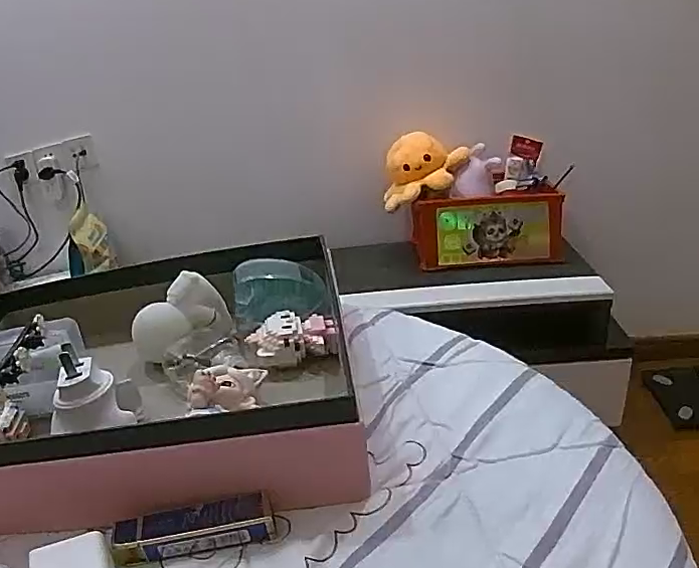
(1) Distance of point x=276, y=439 from the lens?
Solution: Point x=276, y=439 sits about 0.9 feet away.
(2) Compare the depth of point x=357, y=153 and point x=613, y=359; which is closer to the camera?
Solution: Point x=613, y=359, it seems.
(3) how far between point x=357, y=153 and point x=171, y=253
Solution: 1.7 feet
(4) Let me know the depth of point x=35, y=489.
Solution: Close to 0.9 feet.
(5) So how far away from us is point x=171, y=253 in this picture?
Solution: Point x=171, y=253 sits about 5.0 feet away.
(6) Give me the direct distance from point x=613, y=359 to point x=563, y=459.
Solution: 3.4 feet
(7) How long would a straight line from point x=276, y=439 to point x=161, y=97 be?
Solution: About 4.3 feet.
(8) Which is the more distant of point x=161, y=97 and point x=563, y=459?
Solution: point x=161, y=97
